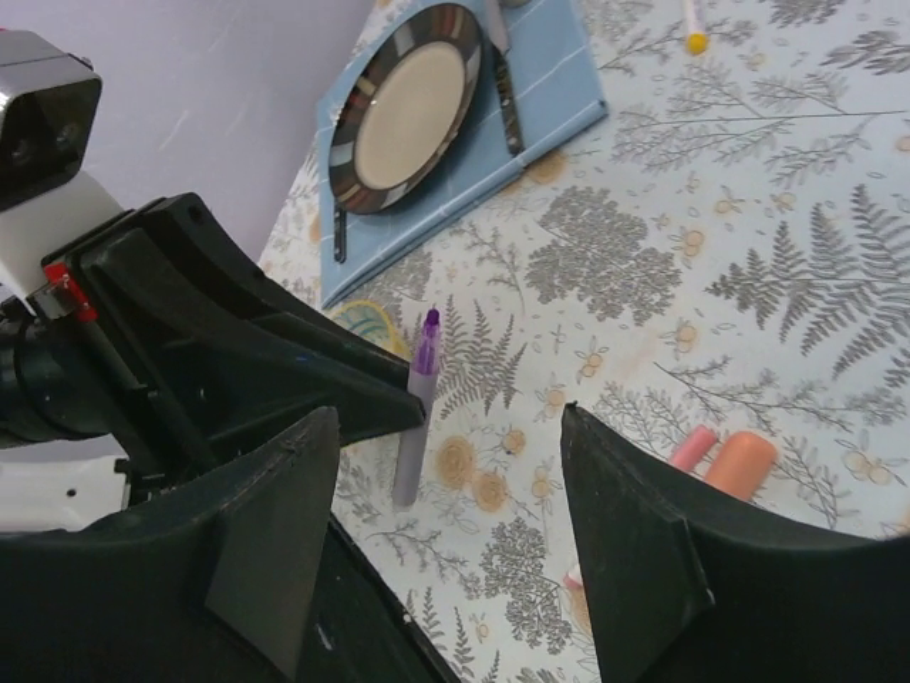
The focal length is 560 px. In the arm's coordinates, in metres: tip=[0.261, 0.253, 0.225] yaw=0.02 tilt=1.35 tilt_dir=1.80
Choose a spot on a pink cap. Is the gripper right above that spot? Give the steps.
Pink cap: at (690, 451)
Going straight down, the gripper lands at: (725, 497)
Gap right in the picture ≈ -0.011 m
Gap up in the picture ≈ 0.025 m
Picture right, in the arm's axes = (cos(yaw), sin(yaw)) = (cos(0.02), sin(0.02)) = (1.000, 0.020)
Picture up, in the arm's axes = (-sin(yaw), cos(yaw)) = (-0.020, 1.000)
Move = gap right × picture right + gap up × picture up = -0.011 × (1.000, 0.020) + 0.025 × (-0.020, 1.000) = (-0.011, 0.025) m
Goal = tip + move = (0.261, 0.253) + (-0.011, 0.025) = (0.250, 0.278) m
Length of the move = √((-0.011)² + 0.025²) = 0.027 m
Lined up (within 0.02 m)? 0.027 ≥ 0.02, so no
